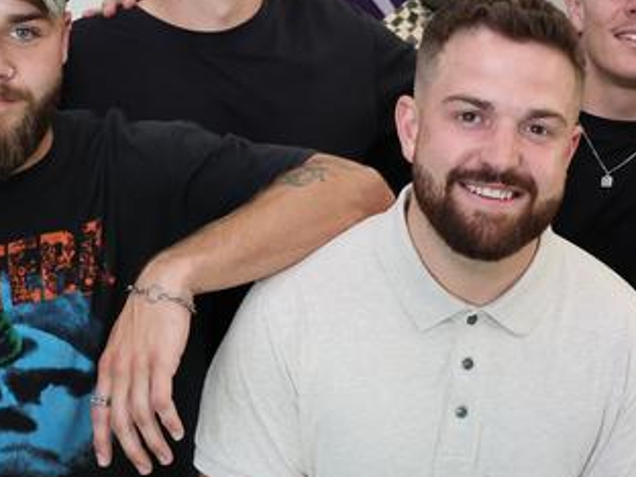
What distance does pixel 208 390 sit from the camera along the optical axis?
1.57m

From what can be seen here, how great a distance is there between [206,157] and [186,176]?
0.13 ft

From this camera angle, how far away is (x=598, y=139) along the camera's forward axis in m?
2.10

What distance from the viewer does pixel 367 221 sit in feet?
5.20

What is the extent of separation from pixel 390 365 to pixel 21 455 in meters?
0.58

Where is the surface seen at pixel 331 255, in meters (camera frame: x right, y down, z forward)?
(0.02, 0.02, 1.55)

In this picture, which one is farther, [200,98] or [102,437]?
[200,98]

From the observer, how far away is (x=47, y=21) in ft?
5.71

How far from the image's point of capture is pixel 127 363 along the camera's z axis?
1.50 meters

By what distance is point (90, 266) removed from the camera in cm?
171

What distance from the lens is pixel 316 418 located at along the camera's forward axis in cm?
148

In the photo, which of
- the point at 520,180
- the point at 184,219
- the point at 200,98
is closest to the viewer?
the point at 520,180

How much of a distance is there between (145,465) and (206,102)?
31.5 inches

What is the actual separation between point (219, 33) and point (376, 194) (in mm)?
570

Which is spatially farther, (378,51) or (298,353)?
(378,51)

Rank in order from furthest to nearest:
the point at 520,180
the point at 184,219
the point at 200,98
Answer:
the point at 200,98 > the point at 184,219 > the point at 520,180

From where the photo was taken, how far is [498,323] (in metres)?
1.49

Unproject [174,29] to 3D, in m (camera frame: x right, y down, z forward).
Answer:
(-0.25, -0.37, 2.14)

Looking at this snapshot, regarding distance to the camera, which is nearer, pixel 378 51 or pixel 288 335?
pixel 288 335

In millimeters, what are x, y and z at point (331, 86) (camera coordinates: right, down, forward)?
(24, -269, 2151)

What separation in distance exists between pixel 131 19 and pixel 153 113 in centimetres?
20

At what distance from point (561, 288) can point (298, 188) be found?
388 mm

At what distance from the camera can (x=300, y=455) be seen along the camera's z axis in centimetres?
150
